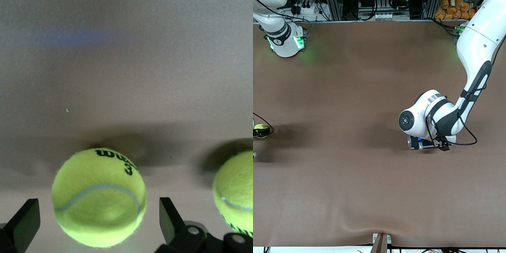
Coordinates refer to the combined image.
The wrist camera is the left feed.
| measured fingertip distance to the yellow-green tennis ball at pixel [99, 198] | 1.9 in |
